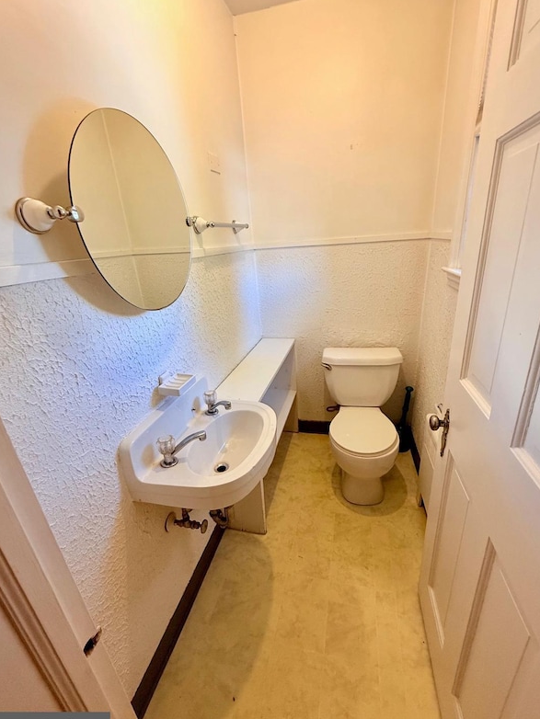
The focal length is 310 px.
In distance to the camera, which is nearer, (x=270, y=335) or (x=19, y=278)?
(x=19, y=278)

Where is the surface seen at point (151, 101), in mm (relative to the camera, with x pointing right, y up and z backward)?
(-387, 846, -1031)

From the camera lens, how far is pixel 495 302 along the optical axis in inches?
24.8

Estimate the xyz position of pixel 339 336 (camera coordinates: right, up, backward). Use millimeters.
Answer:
(464, 153, -2020)

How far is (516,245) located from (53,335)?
0.95 metres

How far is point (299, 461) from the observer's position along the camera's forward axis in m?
2.06

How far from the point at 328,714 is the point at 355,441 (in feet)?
3.17

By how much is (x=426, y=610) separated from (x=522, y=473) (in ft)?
3.11

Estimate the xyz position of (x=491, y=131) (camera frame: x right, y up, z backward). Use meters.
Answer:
(0.48, 0.49, -0.65)

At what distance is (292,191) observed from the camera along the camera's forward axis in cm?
182

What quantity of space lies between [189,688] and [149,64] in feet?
6.83

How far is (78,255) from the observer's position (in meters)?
0.76

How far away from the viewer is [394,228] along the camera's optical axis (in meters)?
1.75

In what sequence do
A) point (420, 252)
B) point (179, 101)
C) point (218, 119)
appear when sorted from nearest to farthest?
point (179, 101)
point (218, 119)
point (420, 252)

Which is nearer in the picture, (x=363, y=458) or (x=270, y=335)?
(x=363, y=458)

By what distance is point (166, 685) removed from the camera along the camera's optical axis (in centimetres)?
107

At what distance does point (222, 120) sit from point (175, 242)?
32.7 inches

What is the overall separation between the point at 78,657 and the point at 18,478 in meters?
0.35

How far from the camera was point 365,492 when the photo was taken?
1.67 m

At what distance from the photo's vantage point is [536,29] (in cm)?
50

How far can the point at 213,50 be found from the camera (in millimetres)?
1416

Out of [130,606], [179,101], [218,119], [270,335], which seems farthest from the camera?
[270,335]

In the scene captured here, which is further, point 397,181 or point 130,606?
point 397,181
